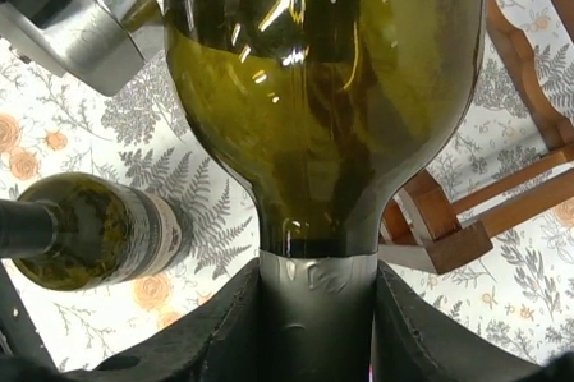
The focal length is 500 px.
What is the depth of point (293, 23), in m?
0.09
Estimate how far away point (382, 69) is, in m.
0.10
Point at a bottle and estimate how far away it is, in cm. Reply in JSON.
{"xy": [78, 231], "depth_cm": 27.8}
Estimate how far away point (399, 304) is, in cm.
10.4
